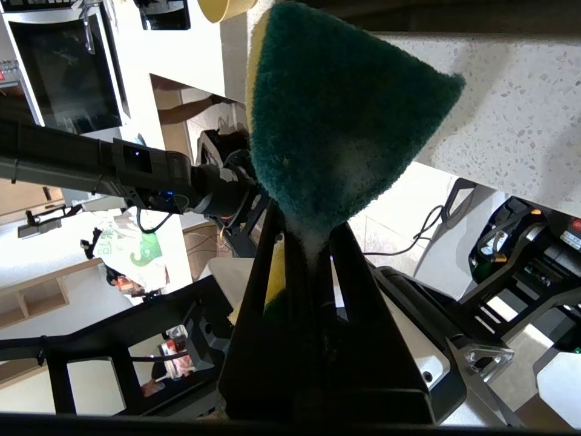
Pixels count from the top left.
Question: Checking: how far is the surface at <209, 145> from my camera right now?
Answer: 252.9 cm

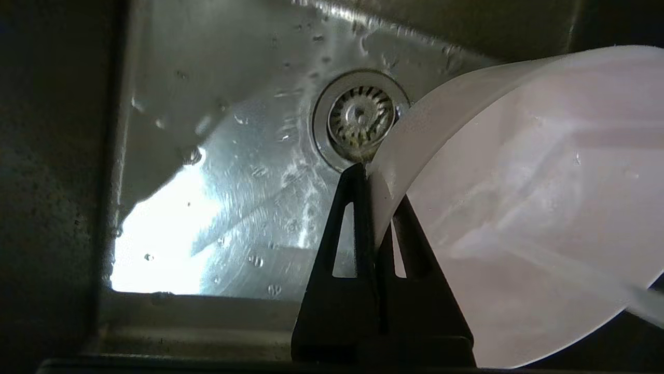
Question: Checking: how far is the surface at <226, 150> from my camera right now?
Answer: 34.0 cm

